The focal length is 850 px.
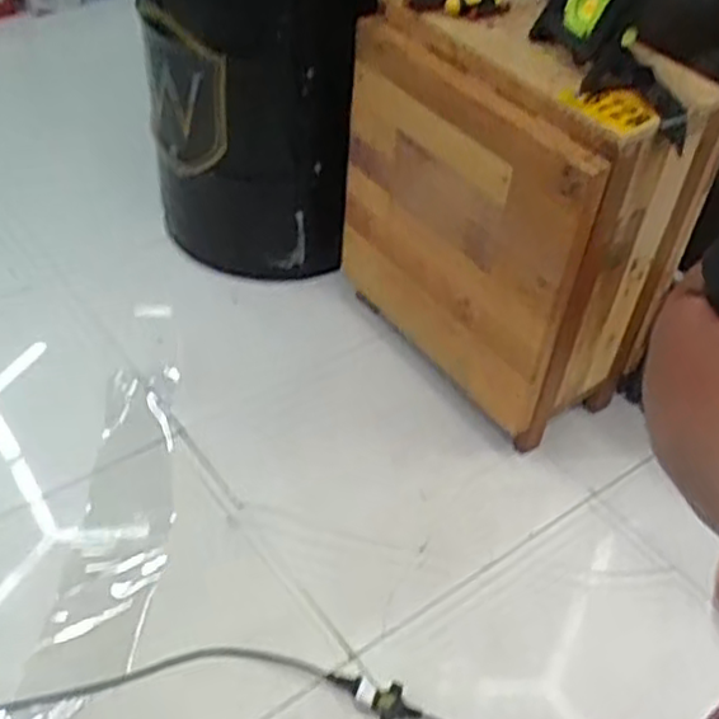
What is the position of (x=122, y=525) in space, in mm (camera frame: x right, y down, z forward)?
(-458, 320, 1635)

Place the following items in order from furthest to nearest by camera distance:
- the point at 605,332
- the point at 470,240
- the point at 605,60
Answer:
the point at 605,332
the point at 470,240
the point at 605,60

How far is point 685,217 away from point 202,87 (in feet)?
3.329

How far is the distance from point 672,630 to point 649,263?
0.643 meters

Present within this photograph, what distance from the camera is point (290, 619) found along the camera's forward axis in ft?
4.755

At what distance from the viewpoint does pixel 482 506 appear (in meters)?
1.635

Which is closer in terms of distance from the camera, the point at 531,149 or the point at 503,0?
the point at 531,149

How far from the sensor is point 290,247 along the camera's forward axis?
6.378ft

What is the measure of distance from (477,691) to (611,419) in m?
0.682

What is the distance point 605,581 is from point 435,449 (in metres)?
0.407

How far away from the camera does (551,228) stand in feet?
4.428

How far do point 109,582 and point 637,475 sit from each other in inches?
40.46

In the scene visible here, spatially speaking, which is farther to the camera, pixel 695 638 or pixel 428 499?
pixel 428 499

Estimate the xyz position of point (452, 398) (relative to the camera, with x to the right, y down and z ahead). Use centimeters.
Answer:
(20.0, 8.3, 181.3)

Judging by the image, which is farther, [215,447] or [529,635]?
[215,447]

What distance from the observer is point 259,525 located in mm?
1594

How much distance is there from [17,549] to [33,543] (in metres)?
0.035

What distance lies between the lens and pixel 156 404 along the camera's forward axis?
1735mm

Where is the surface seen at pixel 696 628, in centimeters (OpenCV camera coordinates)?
(57.4, 45.7, 143.4)

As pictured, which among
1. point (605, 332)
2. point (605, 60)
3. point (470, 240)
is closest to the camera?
point (605, 60)

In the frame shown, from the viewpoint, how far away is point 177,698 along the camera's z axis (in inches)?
52.52

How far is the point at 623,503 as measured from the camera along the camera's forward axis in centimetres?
165.3

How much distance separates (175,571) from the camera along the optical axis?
4.931ft
